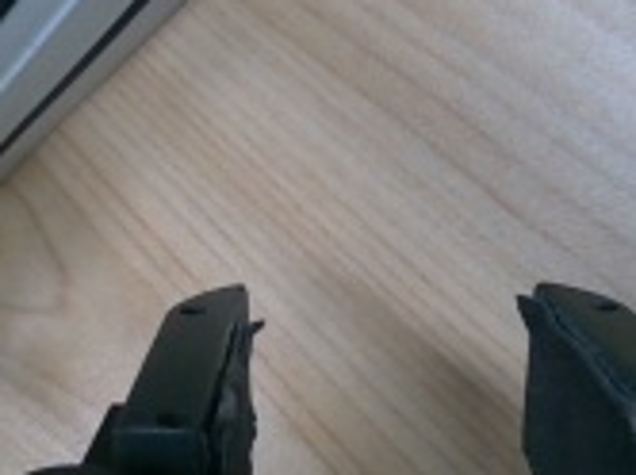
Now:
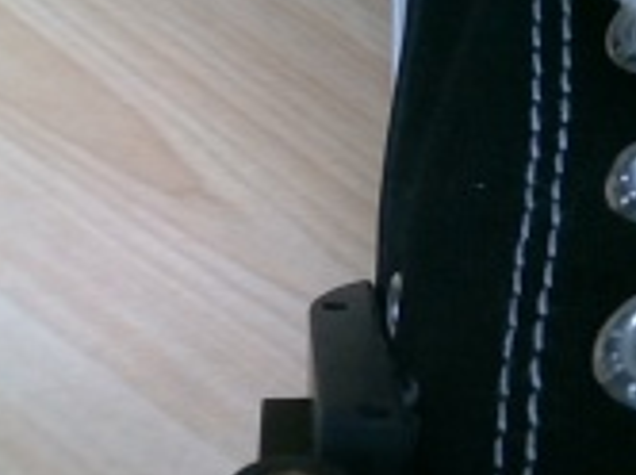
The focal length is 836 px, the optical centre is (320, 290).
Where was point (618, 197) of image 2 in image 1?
out of view
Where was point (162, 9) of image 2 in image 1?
out of view
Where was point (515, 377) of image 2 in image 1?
out of view
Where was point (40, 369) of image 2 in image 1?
out of view
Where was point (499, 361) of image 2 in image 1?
out of view
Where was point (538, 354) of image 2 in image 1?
out of view
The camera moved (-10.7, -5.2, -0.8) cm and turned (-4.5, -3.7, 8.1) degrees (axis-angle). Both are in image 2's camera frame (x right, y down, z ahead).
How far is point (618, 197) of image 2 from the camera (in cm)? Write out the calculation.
Match in image 1: out of view, so can't triangulate
Depth ≈ 7.5 cm
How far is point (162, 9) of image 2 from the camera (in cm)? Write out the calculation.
Match in image 1: out of view, so can't triangulate
Depth ≈ 15.7 cm
